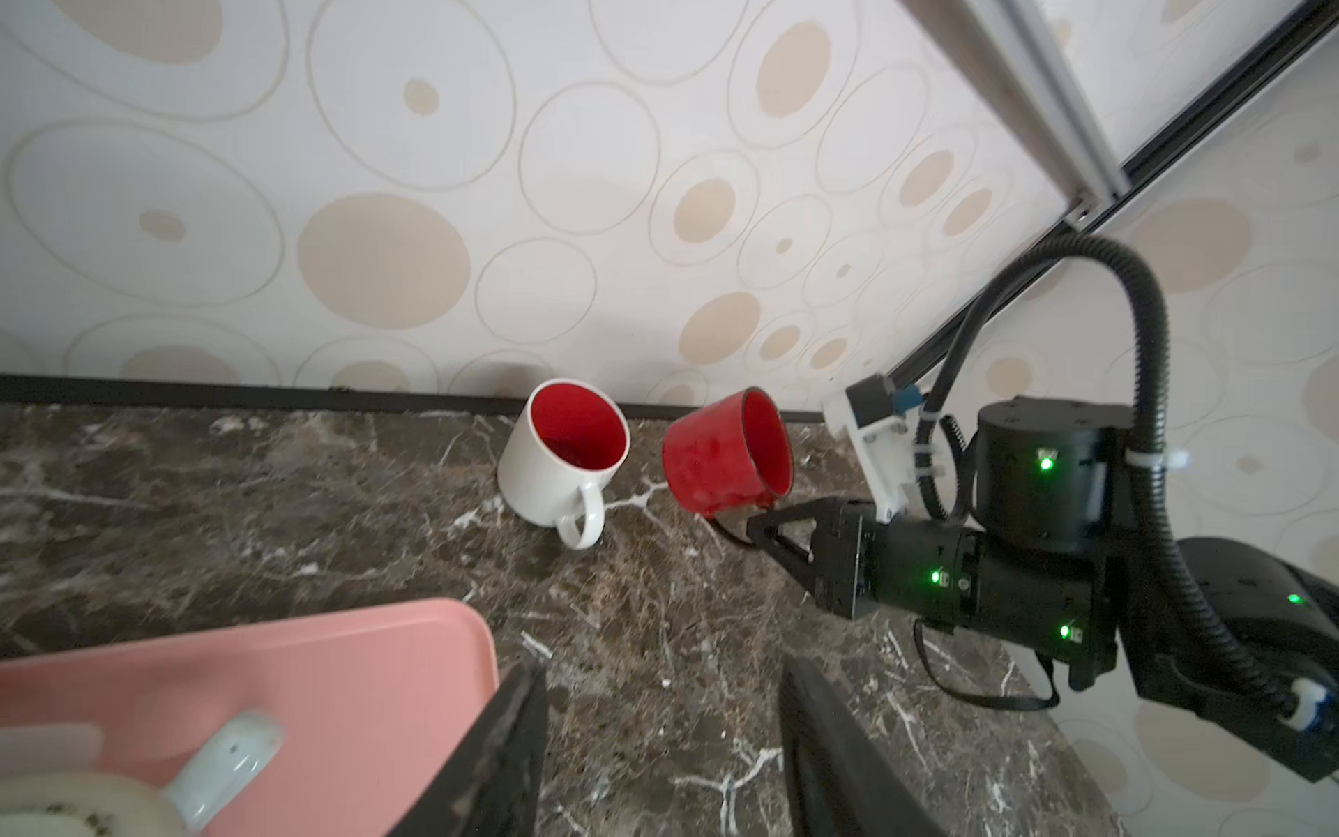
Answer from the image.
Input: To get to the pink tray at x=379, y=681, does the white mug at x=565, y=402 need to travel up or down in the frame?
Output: down
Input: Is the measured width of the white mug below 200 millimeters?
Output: yes
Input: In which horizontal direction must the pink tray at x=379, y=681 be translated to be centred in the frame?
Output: right
